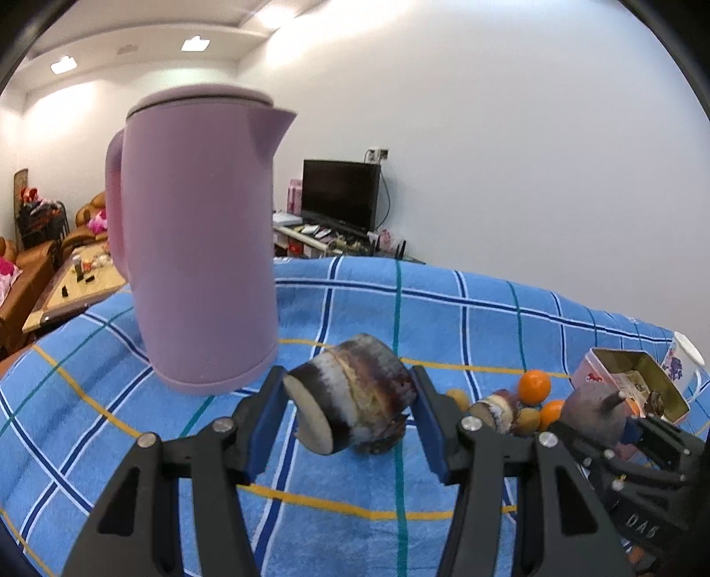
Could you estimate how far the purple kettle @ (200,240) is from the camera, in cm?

~15.1 cm

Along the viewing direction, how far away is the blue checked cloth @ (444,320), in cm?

~28.8 cm

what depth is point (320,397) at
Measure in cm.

~8.8 cm

